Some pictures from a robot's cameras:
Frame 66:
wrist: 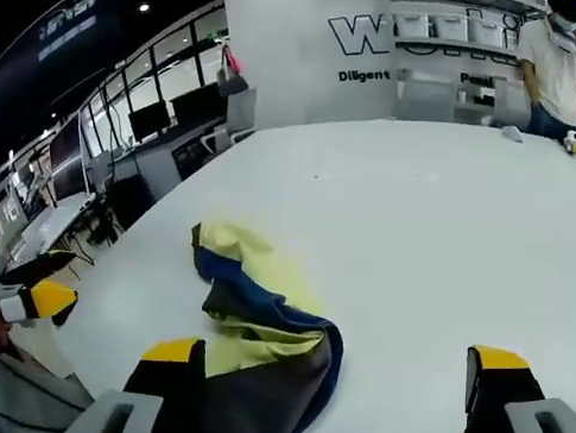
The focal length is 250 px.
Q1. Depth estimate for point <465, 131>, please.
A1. Somewhere near 0.73 meters.

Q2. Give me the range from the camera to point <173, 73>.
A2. Close to 3.43 meters.

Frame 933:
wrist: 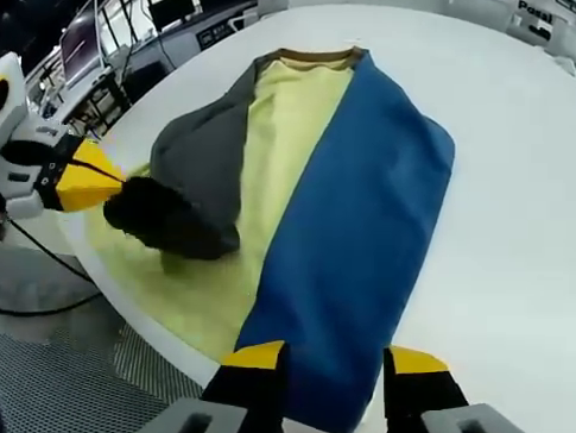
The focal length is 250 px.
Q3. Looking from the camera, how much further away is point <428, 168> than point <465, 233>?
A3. Around 0.03 meters deeper.

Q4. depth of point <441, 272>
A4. Roughly 0.14 meters.

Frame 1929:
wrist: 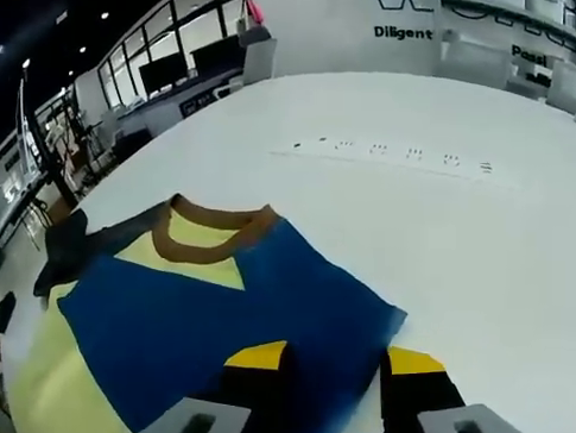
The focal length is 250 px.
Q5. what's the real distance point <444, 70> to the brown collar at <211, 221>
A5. Straight line: 1.74 meters.

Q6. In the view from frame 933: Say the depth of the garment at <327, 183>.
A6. About 0.20 meters.

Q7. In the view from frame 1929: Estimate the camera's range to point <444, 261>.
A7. It's roughly 0.14 meters from the lens.

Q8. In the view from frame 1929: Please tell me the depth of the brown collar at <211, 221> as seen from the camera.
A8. Maybe 0.22 meters.

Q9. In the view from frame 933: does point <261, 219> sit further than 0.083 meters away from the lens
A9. yes

